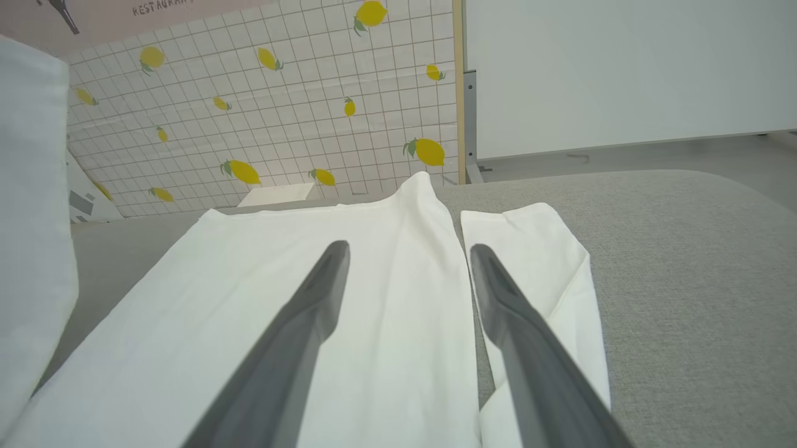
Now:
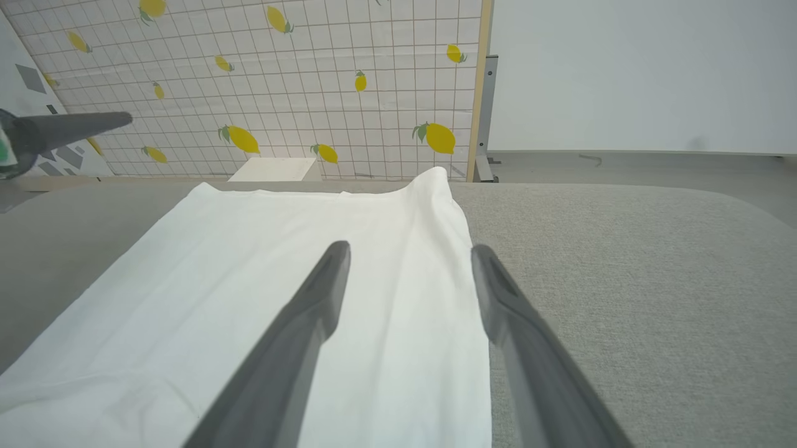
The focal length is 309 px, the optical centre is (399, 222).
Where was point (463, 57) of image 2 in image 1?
[442, 75]
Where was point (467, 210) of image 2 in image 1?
[451, 207]
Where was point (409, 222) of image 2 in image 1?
[399, 223]
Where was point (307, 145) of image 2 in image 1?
[305, 171]
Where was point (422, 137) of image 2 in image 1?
[412, 152]
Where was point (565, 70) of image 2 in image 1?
[541, 76]
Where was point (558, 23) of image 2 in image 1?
[528, 34]
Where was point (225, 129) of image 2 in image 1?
[227, 164]
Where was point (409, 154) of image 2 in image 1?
[402, 170]
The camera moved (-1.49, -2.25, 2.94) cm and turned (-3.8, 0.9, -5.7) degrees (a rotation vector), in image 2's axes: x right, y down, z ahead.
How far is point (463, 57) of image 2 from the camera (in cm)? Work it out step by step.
In image 1: (442, 75)
Lens distortion: small
With the camera's turn undone = (442, 75) rotated by (3.8, -0.9, 5.7) degrees = (454, 54)
Parallax in x = 454 - 463 = -9 px, too small to triangulate
Depth ≈ 72.4 cm
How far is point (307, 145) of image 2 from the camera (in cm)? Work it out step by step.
In image 1: (305, 171)
Lens distortion: small
With the camera's turn undone = (305, 171) rotated by (3.8, -0.9, 5.7) degrees = (305, 140)
Parallax in y = 140 - 145 = -5 px, too small to triangulate
Depth ≈ 92.2 cm
